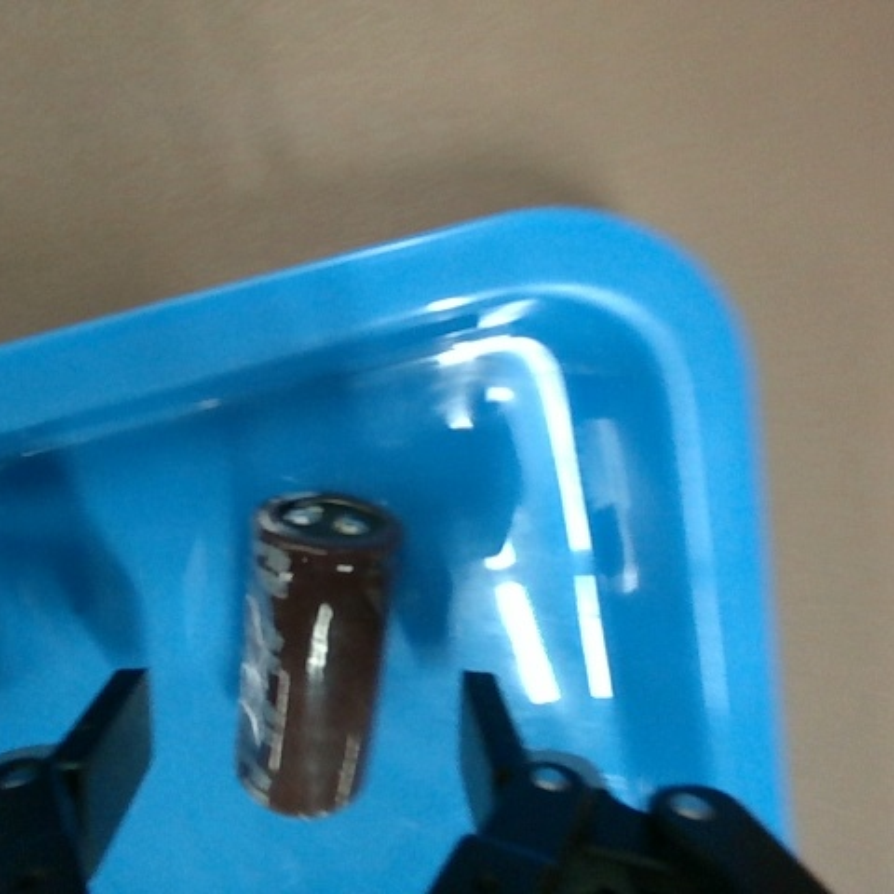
Determine whether the tray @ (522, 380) is within 6.7 cm of the end-effector fingertips.
=> No.
